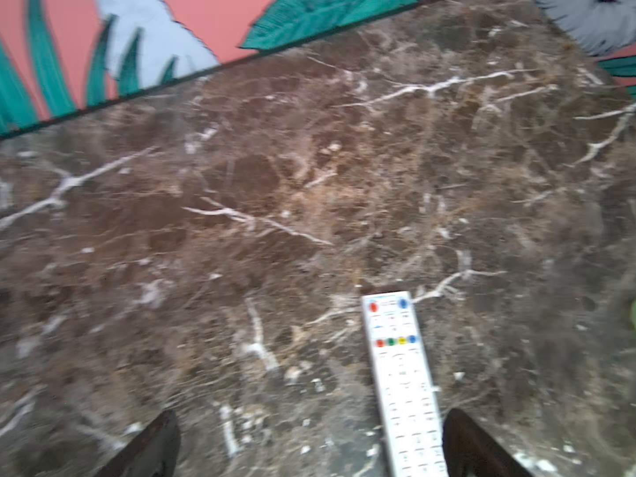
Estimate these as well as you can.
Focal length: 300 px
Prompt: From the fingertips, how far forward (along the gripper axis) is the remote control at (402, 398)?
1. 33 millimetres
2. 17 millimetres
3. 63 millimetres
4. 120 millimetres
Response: 4. 120 millimetres

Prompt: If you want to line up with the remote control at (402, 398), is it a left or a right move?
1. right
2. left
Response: 1. right

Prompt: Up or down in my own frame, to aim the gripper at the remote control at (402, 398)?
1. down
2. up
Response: 1. down

